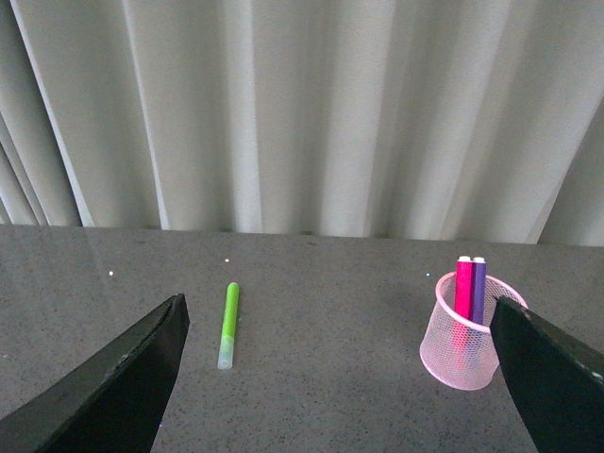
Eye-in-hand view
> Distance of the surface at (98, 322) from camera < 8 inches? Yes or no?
No
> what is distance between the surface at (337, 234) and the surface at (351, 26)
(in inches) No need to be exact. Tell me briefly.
Roughly 13 inches in a straight line.
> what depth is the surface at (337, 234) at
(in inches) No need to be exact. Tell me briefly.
Estimated at 26 inches.
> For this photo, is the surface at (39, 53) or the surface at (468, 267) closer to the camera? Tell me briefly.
The surface at (468, 267) is the nearer one.
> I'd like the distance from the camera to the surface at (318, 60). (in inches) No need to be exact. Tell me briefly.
Depth: 21 inches.
